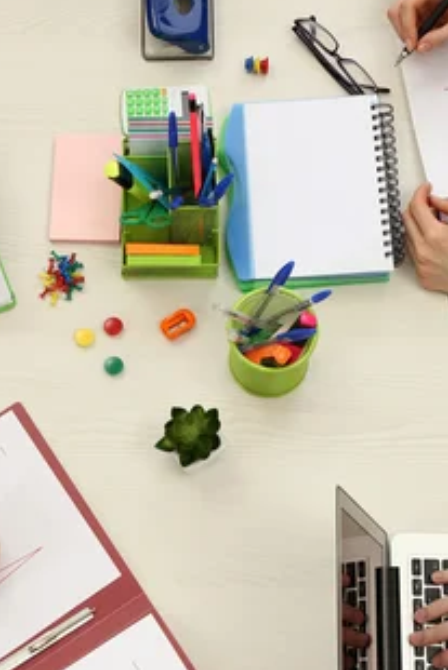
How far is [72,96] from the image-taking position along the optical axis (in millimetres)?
1126

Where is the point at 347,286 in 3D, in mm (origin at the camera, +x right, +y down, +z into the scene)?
(123, -49, 1063)

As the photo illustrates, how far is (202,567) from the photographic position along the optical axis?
959mm

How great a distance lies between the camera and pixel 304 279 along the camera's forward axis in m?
1.05

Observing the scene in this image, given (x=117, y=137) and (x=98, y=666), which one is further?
(x=117, y=137)

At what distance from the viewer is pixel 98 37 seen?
3.78ft

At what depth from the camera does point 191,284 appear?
106 cm

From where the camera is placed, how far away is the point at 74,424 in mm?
1000

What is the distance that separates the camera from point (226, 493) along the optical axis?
98 centimetres

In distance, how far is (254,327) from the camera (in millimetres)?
970

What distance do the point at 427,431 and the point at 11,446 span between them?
1.28 feet

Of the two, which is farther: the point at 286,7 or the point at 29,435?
the point at 286,7

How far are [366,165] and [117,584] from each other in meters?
0.48

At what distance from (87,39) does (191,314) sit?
348 mm

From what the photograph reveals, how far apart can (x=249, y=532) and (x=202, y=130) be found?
37 cm

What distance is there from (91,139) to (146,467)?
1.16 feet

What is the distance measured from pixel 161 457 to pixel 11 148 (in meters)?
0.37

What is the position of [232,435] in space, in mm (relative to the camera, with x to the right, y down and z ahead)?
(8, 94, 1003)

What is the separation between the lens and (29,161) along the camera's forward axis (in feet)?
3.61

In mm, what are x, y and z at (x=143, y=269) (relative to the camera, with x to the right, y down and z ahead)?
(-78, -65, 1038)
